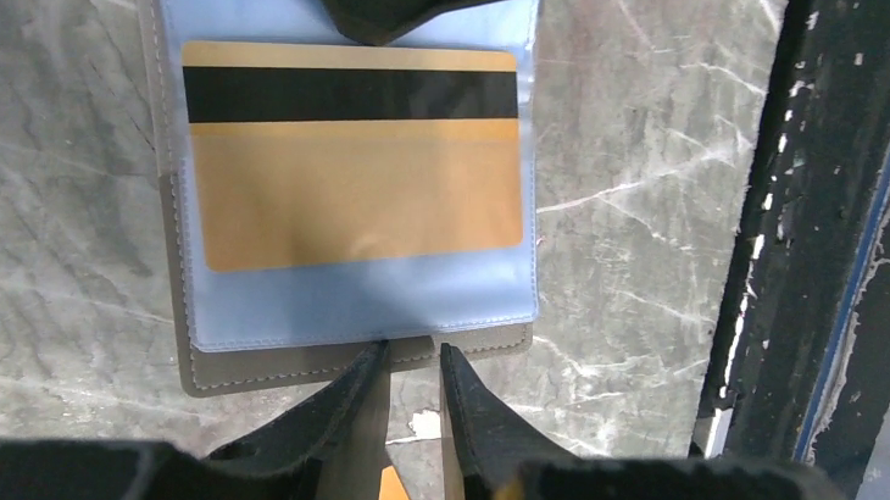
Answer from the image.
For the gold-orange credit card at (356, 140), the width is 2 in.
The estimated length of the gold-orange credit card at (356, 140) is 3 in.
